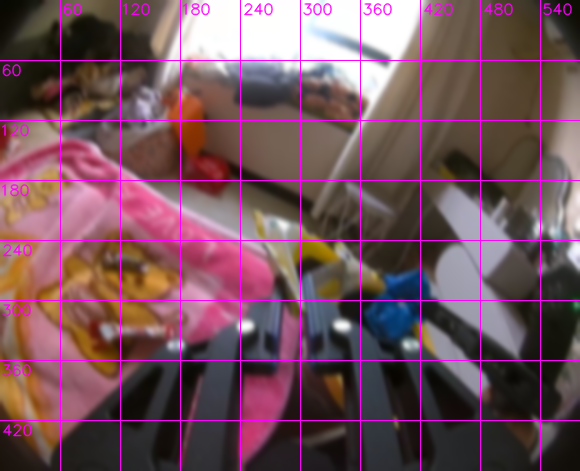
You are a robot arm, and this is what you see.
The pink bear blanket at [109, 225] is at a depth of 0.274 meters.
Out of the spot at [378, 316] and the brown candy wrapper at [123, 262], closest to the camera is the spot at [378, 316].
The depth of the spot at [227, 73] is 1.275 meters.
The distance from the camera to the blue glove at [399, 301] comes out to 0.191 meters.
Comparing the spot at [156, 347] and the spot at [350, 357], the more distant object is the spot at [156, 347].
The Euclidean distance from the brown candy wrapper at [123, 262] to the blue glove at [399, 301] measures 0.355 meters.
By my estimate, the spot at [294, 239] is 0.139 meters from the camera.
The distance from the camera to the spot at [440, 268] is 0.716 meters.
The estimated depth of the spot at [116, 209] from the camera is 0.297 meters.
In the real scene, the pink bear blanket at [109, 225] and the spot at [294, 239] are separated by 0.327 meters, point to point.
